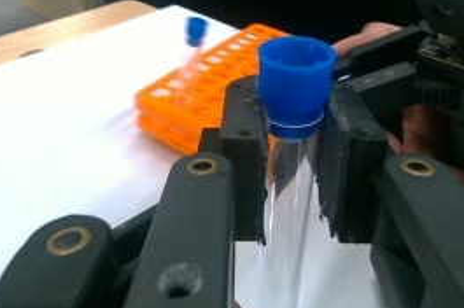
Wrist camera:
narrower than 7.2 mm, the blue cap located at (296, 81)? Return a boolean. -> False
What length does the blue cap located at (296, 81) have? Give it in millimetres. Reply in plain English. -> In real life, the blue cap located at (296, 81) is about 27 mm long.
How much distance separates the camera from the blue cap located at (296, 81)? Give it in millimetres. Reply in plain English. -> The distance between the lens and the blue cap located at (296, 81) is 91 mm.
